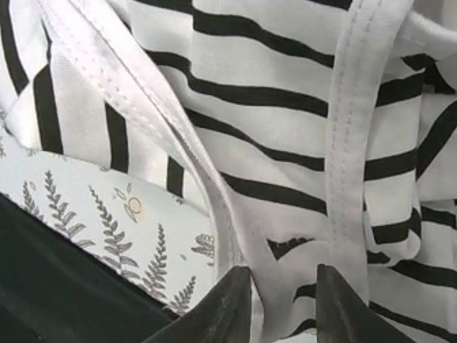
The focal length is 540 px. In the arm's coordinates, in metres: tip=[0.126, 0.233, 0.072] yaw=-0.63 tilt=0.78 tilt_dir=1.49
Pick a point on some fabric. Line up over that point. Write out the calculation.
Fabric: pixel (437, 87)
Going straight down, the gripper lands at: (312, 258)
Error right in the image ≈ 0.035 m
Error up in the image ≈ 0.053 m
Image right, in the arm's axes = (cos(yaw), sin(yaw)) = (cos(-0.63), sin(-0.63)) = (0.808, -0.589)
Image up, in the arm's axes = (-sin(yaw), cos(yaw)) = (0.589, 0.808)
Move = error right × image right + error up × image up = 0.035 × (0.808, -0.589) + 0.053 × (0.589, 0.808) = (0.059, 0.022) m
Goal = tip + move = (0.126, 0.233) + (0.059, 0.022) = (0.185, 0.255) m
Distance to move = √(0.059² + 0.022²) = 0.063 m
Lined up to begin with (within 0.02 m)? 0.063 ≥ 0.02, so no
